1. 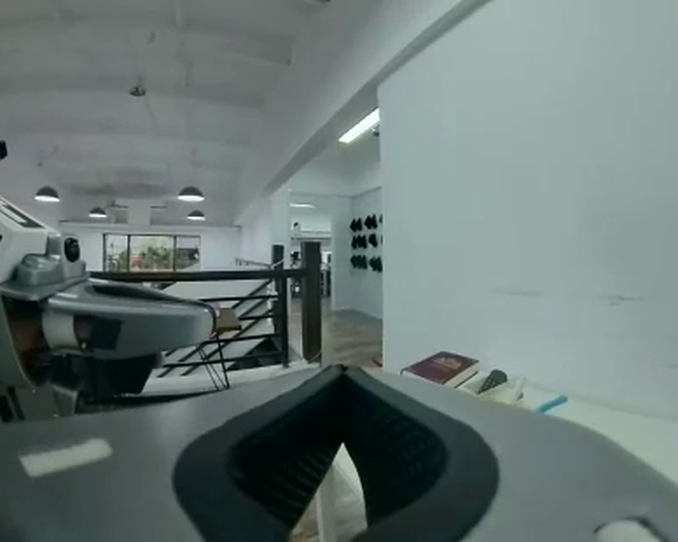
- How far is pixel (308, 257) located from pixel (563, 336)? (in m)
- Straight line: 1.975 metres.
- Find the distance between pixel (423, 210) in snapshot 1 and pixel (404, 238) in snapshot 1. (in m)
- That's roughly 0.166 metres.
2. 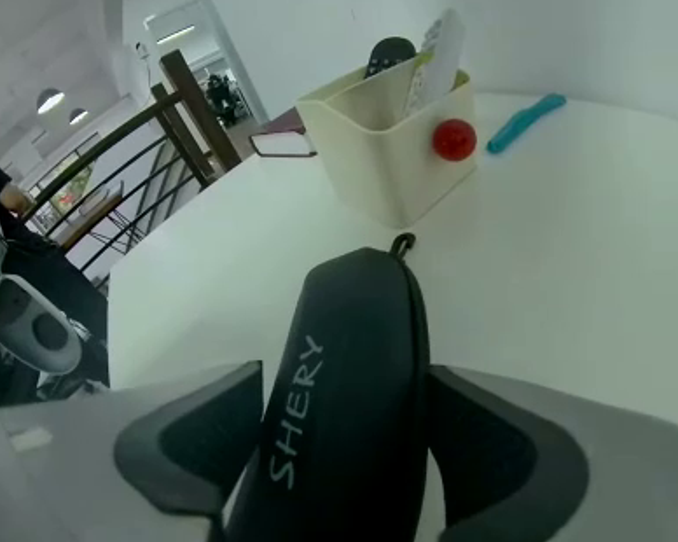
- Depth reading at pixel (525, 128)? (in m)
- Pixel (525, 128) sits about 0.221 metres away.
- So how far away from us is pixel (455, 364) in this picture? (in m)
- The depth is 0.128 metres.
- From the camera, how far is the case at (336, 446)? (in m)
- I'd say 0.091 metres.
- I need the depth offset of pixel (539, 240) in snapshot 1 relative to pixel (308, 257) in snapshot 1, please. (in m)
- About -1.692 metres.
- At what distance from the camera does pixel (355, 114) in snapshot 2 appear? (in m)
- Roughly 0.176 metres from the viewpoint.
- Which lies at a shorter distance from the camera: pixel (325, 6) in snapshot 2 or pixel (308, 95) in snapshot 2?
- That would be pixel (308, 95) in snapshot 2.
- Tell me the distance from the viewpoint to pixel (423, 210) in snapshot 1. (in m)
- Around 1.037 metres.
